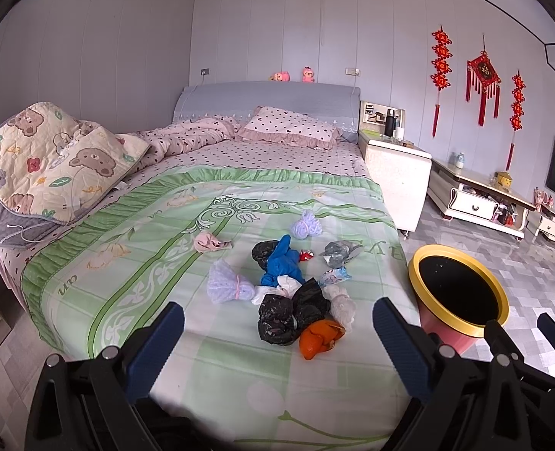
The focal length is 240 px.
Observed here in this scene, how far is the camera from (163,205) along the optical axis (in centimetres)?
71.4

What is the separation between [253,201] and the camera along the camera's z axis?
2.456ft

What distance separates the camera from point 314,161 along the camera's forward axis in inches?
52.18

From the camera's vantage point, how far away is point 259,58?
2.17 meters

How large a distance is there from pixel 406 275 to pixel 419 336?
42.8 centimetres

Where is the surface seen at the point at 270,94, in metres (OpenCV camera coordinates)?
(-0.074, -1.320, 2.114)

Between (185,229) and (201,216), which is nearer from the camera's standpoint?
(185,229)

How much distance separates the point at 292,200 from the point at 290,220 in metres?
0.15

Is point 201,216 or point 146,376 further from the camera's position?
point 201,216

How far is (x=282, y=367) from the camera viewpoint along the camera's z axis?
261 millimetres

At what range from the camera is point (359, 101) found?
6.479 feet

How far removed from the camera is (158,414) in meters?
0.18

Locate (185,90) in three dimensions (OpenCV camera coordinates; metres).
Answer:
(-1.108, -1.666, 2.368)

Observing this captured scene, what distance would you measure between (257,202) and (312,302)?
0.46m

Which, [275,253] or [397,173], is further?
[397,173]

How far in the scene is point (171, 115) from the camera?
7.638ft

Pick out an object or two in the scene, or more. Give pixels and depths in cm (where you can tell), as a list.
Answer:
- blue glove (281, 262): 39.2 cm
- bear-print quilt (48, 164)
- orange peel (318, 340): 27.0 cm
- green bed sheet (163, 244): 50.5 cm
- white nightstand (396, 172): 134.3 cm

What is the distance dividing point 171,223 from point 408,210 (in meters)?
1.44
